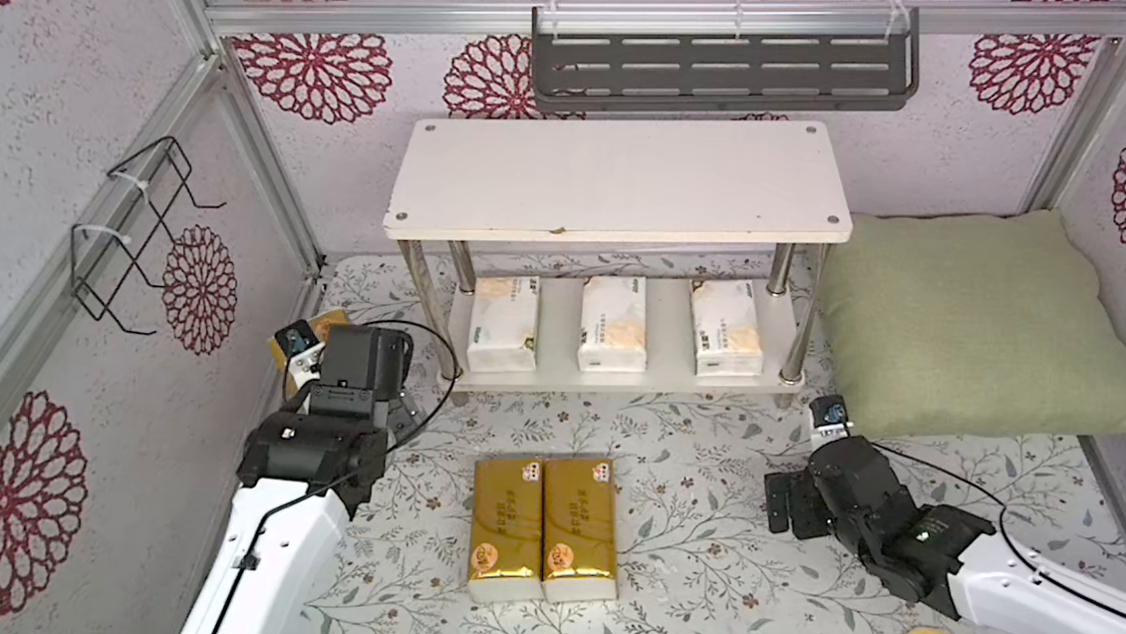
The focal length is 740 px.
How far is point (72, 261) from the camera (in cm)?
71.5
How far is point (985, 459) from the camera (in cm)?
99.9
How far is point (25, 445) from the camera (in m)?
0.694
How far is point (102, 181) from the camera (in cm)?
79.0
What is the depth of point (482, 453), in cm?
100.6
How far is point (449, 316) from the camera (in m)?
1.091
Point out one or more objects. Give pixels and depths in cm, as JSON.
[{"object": "white two-tier shelf", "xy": [574, 256], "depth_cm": 124.9}, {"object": "green cushion", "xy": [942, 326], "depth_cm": 98.2}]
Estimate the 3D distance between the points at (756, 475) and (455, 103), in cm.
67.3
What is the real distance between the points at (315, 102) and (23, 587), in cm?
68.0
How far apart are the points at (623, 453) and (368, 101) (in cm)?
61.4
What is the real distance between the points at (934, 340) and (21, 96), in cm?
102.2
